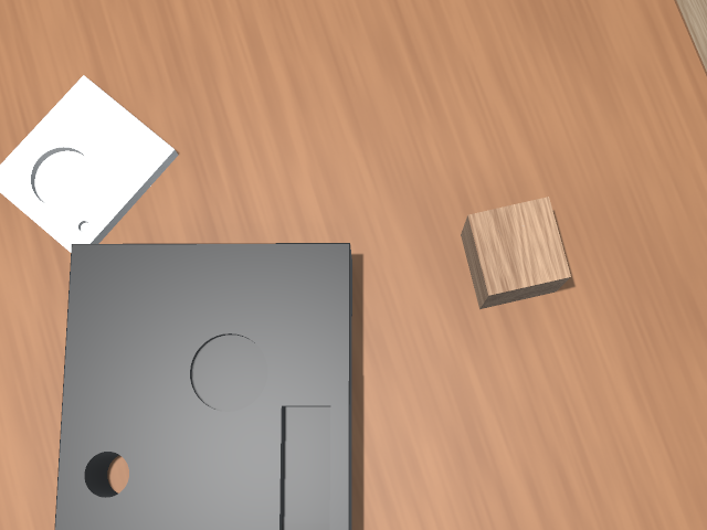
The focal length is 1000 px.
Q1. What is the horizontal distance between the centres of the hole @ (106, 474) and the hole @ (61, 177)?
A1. 0.15 m

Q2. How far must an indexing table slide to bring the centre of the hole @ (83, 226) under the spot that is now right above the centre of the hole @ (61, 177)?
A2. 0.03 m

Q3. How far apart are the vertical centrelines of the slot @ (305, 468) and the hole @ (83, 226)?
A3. 0.16 m

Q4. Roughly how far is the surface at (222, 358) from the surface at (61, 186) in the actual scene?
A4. 0.13 m

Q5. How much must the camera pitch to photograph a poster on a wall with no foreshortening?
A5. 78 deg

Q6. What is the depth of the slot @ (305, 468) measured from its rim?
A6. 0.01 m

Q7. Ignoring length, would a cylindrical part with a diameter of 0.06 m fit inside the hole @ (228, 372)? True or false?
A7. false

